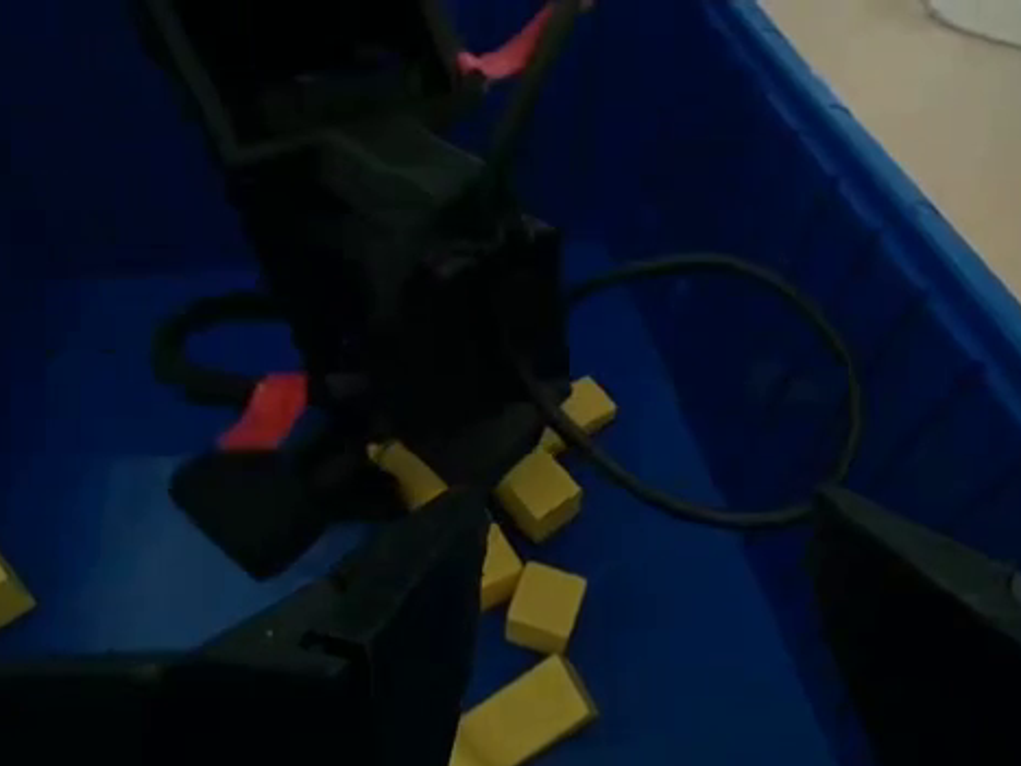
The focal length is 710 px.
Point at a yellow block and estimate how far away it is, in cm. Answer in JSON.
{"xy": [537, 710], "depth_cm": 30.6}
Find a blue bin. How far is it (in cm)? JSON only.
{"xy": [57, 230], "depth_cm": 41.5}
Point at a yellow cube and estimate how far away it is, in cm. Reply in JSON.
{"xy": [592, 407], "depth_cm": 41.4}
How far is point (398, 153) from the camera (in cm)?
18.2
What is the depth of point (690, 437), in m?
0.426
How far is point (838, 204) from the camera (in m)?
0.276
